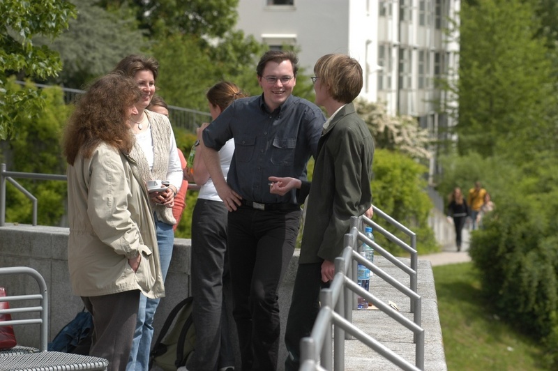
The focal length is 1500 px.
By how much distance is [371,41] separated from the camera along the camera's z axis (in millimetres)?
59540

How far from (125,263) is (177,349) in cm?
264

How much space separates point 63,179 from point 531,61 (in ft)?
187

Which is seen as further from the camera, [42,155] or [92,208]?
[42,155]

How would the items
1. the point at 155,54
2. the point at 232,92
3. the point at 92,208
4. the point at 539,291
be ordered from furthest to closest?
the point at 155,54 > the point at 539,291 > the point at 232,92 > the point at 92,208

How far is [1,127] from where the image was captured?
10814mm

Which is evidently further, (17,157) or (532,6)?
(532,6)

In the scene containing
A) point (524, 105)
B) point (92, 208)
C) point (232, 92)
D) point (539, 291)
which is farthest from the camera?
point (524, 105)

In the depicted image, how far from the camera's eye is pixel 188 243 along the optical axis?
10.7 m

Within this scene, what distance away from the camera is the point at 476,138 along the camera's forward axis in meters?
65.8

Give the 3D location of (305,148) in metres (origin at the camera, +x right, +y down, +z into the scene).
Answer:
(0.15, -0.20, 8.41)

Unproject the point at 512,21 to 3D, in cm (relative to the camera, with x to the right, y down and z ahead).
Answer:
(1017, -713, 6555)

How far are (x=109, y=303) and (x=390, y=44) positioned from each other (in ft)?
194

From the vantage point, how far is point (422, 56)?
76610 mm

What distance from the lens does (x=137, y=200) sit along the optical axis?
301 inches

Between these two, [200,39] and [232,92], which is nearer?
[232,92]

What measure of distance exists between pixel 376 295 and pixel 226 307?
3.37 feet

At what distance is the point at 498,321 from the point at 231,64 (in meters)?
17.4

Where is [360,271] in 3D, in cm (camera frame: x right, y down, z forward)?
(49, 52, 911)

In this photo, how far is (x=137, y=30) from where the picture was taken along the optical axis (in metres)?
43.1

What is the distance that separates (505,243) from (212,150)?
27.2m

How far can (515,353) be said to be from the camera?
31.8 metres

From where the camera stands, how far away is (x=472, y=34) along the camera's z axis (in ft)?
220
